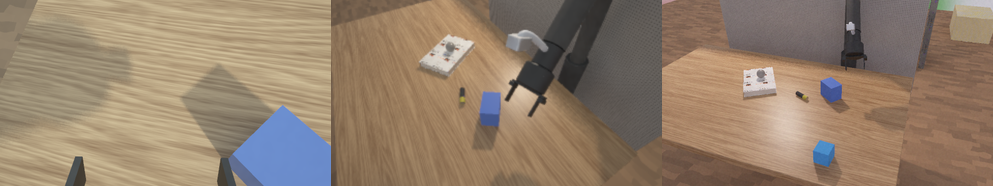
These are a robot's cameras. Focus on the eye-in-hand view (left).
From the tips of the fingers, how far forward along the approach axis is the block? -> 4.1 cm
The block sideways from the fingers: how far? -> right 9.7 cm
